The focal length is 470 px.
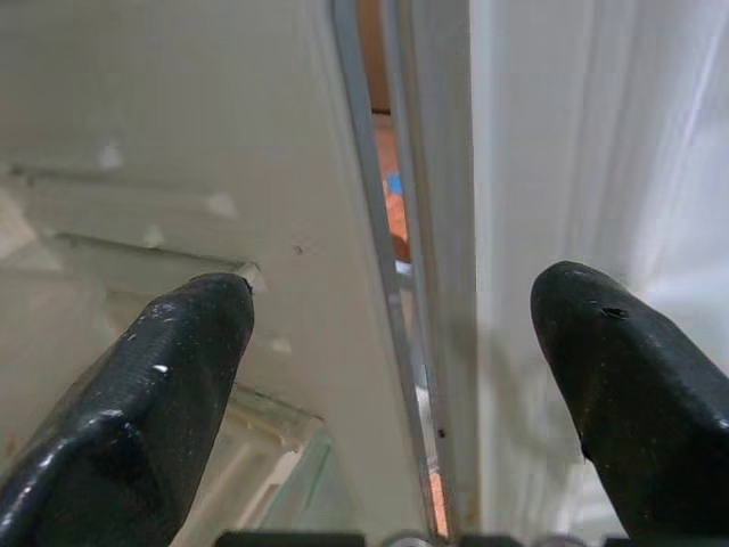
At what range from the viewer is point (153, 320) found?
0.074 meters

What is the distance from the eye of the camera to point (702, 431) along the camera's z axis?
57mm

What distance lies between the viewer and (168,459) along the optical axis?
6.4 cm

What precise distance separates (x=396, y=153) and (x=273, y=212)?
10.4 cm

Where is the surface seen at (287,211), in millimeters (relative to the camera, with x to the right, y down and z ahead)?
(-48, -38, 293)

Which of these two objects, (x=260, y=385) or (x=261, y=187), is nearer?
(x=261, y=187)

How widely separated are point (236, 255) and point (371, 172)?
0.139 meters

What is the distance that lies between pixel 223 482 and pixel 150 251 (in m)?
0.200

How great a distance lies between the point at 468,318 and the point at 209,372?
222mm

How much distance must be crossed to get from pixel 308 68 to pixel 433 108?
67mm

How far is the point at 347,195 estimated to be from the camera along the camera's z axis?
0.882 feet

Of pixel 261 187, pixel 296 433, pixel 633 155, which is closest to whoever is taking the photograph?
pixel 633 155

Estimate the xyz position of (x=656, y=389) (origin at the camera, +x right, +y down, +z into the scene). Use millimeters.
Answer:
(40, 16, 63)

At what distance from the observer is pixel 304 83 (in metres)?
0.230

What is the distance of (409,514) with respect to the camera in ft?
1.684

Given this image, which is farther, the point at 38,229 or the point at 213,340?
the point at 38,229

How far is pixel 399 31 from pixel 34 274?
44.6 centimetres

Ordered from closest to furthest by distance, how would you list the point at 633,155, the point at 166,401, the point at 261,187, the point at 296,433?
the point at 166,401, the point at 633,155, the point at 261,187, the point at 296,433

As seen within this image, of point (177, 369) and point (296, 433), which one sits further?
point (296, 433)

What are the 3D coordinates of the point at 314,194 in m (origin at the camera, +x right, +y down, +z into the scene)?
(-0.029, -0.046, 0.276)

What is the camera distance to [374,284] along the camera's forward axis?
1.013 ft

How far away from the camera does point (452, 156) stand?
0.213 metres

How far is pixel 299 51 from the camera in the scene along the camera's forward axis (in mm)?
220
